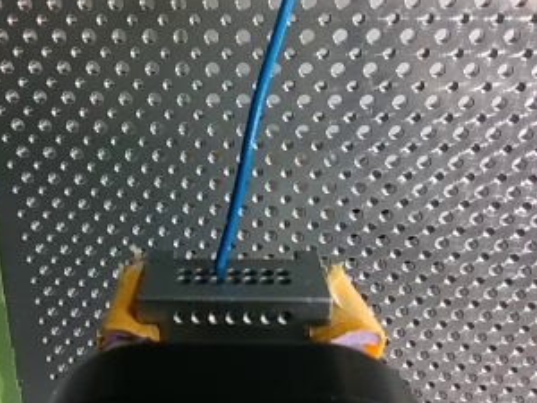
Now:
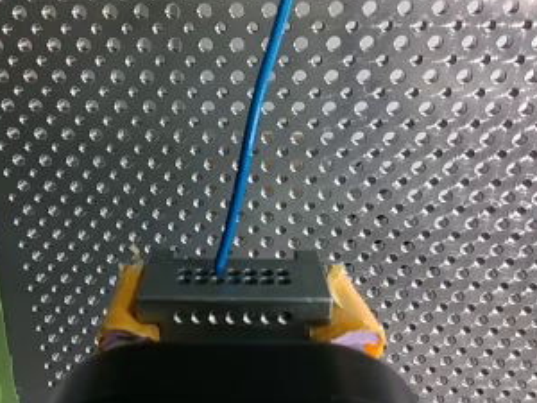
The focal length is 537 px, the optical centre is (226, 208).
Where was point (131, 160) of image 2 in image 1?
[135, 153]
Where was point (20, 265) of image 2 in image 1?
[24, 258]
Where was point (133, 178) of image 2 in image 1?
[137, 171]
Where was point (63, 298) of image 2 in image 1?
[66, 291]
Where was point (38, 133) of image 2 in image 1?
[42, 125]
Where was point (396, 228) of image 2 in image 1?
[401, 223]
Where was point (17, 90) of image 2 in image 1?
[21, 81]
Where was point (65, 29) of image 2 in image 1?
[70, 20]
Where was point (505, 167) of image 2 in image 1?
[511, 162]
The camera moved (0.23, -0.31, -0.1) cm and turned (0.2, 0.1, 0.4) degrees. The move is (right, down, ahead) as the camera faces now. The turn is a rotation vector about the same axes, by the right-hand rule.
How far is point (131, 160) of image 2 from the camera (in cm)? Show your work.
Same point in image 1: (135, 153)
Lens distortion: small
Corrected for the turn = (135, 153) rotated by (-0.2, -0.1, -0.4) degrees = (134, 156)
Shift in y = 156 − 160 = -4 px, too small to triangulate
Depth ≈ 38.1 cm
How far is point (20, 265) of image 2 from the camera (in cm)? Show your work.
Same point in image 1: (24, 258)
Lens distortion: small
Corrected for the turn = (24, 258) rotated by (-0.2, -0.1, -0.4) degrees = (23, 261)
Shift in y = 261 − 265 = -4 px, too small to triangulate
Depth ≈ 43.1 cm
